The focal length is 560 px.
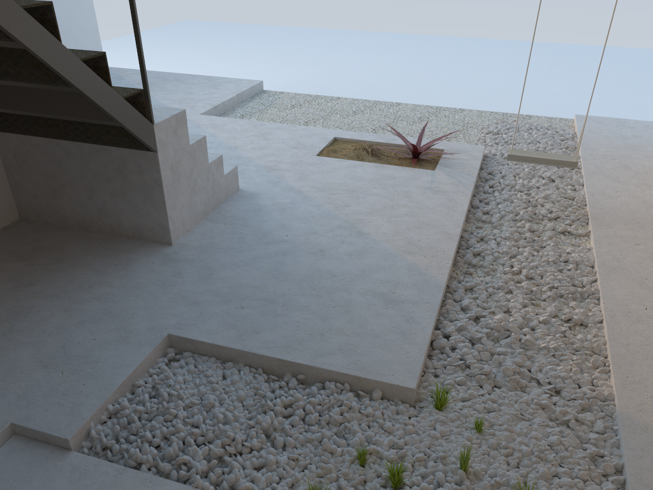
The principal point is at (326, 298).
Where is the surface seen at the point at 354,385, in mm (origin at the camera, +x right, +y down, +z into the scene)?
(122, 383, 2486)

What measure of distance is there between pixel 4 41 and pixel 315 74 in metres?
9.33

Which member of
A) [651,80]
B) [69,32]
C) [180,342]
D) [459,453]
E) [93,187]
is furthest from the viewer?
[651,80]

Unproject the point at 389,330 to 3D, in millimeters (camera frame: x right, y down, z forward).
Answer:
(305, 155, 2733)

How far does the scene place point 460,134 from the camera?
5.70 m

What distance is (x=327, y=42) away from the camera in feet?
45.3

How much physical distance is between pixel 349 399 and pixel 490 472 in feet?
2.08

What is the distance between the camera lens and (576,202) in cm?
426

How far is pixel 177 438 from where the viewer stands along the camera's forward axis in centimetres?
221

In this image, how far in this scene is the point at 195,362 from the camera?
264cm

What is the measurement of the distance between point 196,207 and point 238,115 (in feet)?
9.55

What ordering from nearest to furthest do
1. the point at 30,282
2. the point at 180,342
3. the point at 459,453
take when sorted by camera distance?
the point at 459,453, the point at 180,342, the point at 30,282

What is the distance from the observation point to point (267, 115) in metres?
6.18

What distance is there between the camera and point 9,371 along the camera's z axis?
8.04ft

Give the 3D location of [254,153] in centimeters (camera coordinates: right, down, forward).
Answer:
(-61, -124, 482)

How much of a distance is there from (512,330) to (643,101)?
8.55 meters

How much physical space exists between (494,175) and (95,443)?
149 inches

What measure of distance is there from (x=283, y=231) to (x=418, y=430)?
1750 mm

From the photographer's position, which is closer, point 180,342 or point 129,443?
point 129,443

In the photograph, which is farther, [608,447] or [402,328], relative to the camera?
[402,328]

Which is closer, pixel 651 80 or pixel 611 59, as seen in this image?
pixel 651 80

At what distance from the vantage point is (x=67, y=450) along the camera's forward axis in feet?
7.10

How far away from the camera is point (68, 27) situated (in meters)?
6.93
